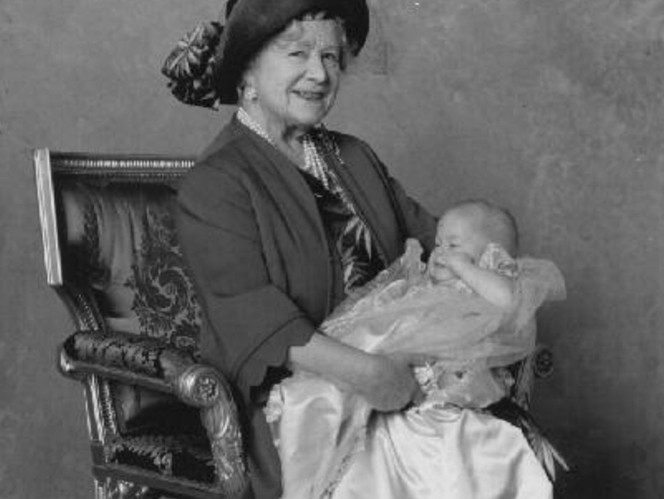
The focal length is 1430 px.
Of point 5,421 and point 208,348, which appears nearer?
point 208,348

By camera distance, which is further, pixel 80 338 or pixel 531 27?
pixel 531 27

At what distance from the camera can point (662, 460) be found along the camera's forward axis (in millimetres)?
4613

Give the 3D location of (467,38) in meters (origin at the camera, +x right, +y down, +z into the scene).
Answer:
(0.43, -0.66, 4.49)

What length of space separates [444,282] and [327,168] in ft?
1.46

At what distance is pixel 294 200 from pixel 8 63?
1455 mm

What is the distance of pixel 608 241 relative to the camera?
15.0 ft

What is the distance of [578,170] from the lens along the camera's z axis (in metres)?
4.54

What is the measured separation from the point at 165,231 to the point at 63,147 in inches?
34.6

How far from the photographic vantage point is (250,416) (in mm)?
2900

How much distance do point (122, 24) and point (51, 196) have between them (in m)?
1.11

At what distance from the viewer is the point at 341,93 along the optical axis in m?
4.43

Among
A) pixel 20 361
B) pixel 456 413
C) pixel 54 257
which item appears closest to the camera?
pixel 456 413

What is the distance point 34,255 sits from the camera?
165 inches

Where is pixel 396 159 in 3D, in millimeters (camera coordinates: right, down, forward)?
(202, -281, 4460)

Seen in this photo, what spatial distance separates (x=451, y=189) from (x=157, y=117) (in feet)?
3.10

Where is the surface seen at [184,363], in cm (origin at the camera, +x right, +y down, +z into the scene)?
(-30, 23, 289)

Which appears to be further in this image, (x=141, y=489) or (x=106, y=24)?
(x=106, y=24)

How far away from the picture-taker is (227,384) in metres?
2.86

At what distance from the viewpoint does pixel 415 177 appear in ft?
14.6

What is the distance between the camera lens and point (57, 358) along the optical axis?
3213 millimetres

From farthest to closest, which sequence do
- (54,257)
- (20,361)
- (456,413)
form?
(20,361)
(54,257)
(456,413)

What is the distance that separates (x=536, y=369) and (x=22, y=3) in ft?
6.33
